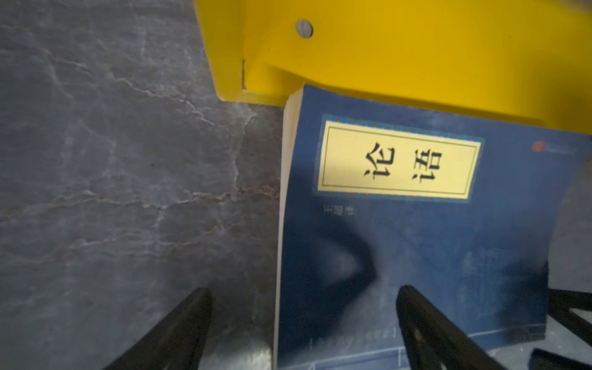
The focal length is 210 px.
Give the fingertip-relative position of the pale-yellow label seen at x=373, y=161, gripper frame. 35 millimetres right, 52 millimetres up, 31 millimetres forward.
